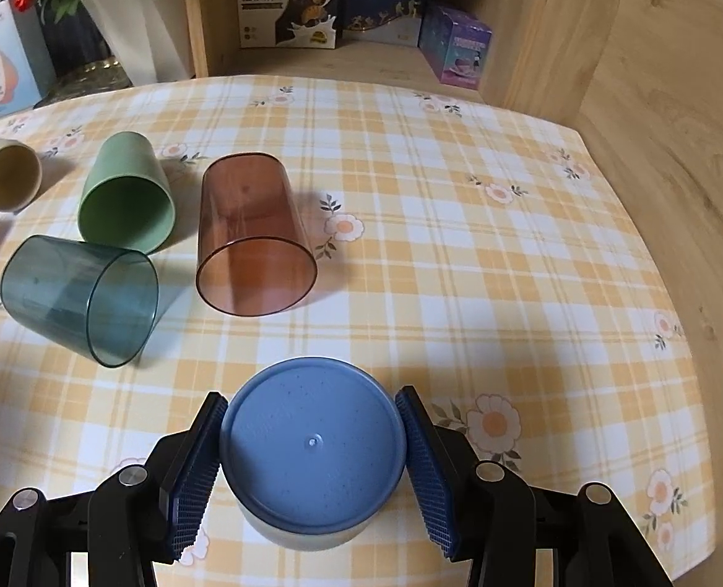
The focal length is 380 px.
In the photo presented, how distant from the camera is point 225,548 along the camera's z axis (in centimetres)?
15.4

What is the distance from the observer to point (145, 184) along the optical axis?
0.886 ft

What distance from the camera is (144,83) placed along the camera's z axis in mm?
438

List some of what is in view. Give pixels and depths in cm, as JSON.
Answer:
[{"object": "blue cup", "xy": [312, 449], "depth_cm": 9.4}, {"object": "checked tablecloth", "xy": [439, 270], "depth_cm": 28.0}]

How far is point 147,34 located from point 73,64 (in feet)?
1.15

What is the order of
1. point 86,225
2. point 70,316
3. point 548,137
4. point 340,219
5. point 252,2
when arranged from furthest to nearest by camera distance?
point 252,2
point 548,137
point 340,219
point 86,225
point 70,316

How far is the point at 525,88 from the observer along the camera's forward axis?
451 mm

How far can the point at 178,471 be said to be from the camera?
0.229 feet

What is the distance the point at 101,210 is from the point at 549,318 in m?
0.35

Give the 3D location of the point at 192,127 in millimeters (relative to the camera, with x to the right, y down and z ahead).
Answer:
(-174, -181, 354)

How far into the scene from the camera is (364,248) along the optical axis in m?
0.28

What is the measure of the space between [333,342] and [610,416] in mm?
213

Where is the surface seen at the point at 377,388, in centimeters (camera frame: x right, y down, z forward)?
(0.5, 2.7, 10.7)

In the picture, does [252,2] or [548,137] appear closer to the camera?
[548,137]

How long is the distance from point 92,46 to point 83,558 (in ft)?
2.77

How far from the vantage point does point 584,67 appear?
40.6 cm

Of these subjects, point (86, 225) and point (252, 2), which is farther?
point (252, 2)

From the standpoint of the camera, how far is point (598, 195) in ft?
1.30
